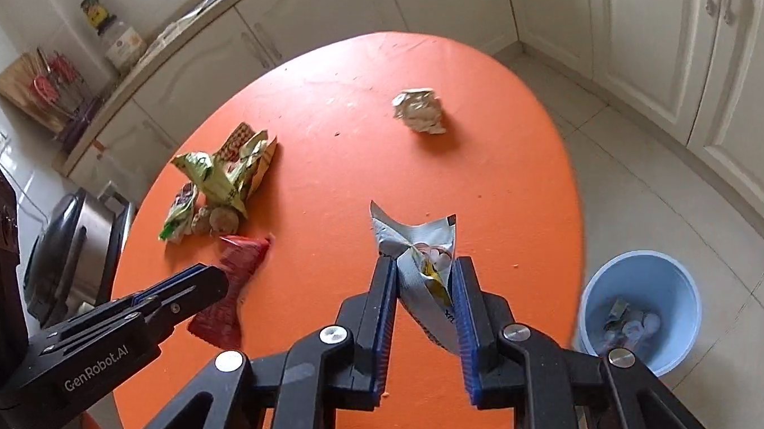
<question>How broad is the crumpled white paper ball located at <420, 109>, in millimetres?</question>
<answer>38</answer>
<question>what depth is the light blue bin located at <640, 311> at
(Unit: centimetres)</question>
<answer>65.3</answer>
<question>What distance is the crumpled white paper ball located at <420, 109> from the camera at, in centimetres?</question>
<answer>25.7</answer>
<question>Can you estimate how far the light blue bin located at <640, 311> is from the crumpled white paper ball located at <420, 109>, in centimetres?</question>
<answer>74.6</answer>
